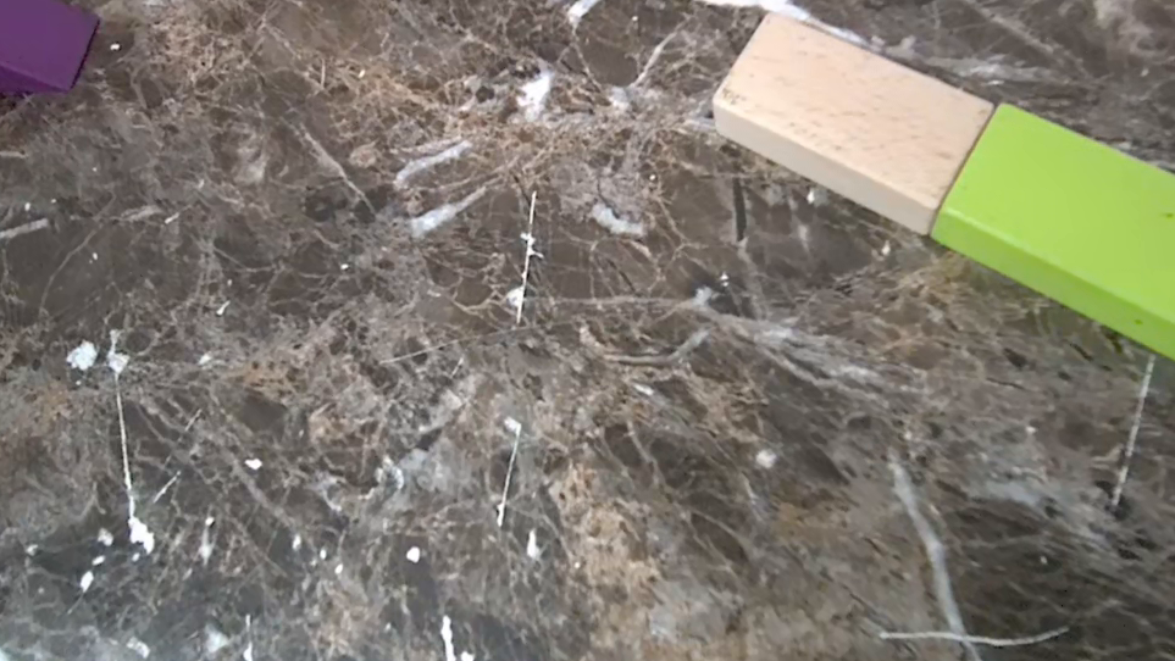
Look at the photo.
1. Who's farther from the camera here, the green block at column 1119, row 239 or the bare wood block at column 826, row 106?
bare wood block
